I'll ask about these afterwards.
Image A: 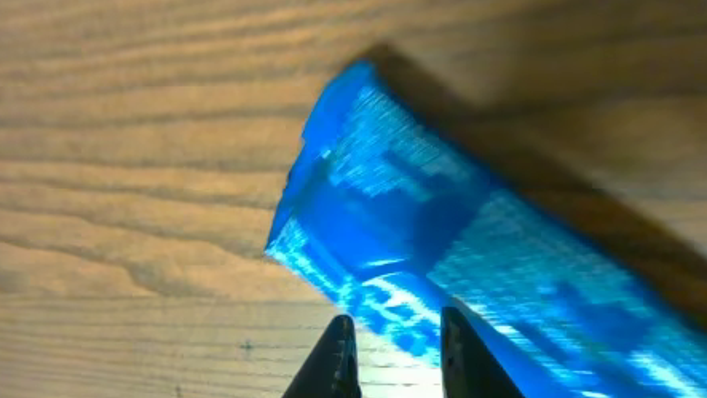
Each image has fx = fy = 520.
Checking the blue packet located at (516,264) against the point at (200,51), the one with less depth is the blue packet located at (516,264).
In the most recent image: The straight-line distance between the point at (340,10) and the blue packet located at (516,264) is nine centimetres.
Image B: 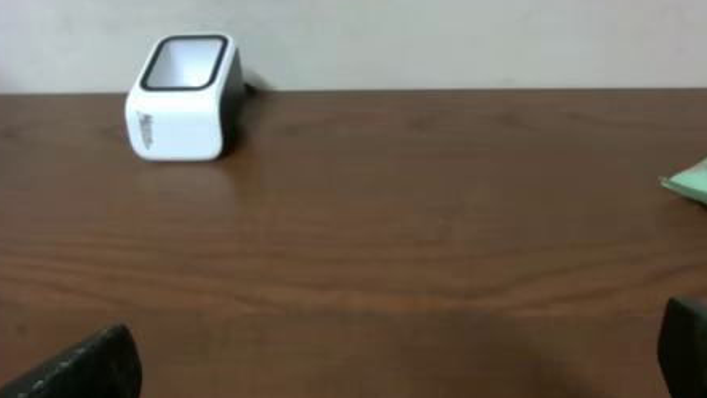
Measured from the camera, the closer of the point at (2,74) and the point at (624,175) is the point at (624,175).
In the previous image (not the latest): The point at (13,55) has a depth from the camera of twenty centimetres.
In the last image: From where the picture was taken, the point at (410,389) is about twenty-eight centimetres away.
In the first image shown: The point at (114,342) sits twenty-one centimetres from the camera.
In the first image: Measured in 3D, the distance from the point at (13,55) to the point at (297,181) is fourteen centimetres.
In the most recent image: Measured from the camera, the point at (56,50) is sixty-one centimetres away.
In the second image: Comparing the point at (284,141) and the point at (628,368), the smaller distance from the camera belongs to the point at (628,368).
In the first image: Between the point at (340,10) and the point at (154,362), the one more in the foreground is the point at (340,10).
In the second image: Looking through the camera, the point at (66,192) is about forty-six centimetres away.
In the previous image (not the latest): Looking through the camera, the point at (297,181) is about fourteen centimetres away.
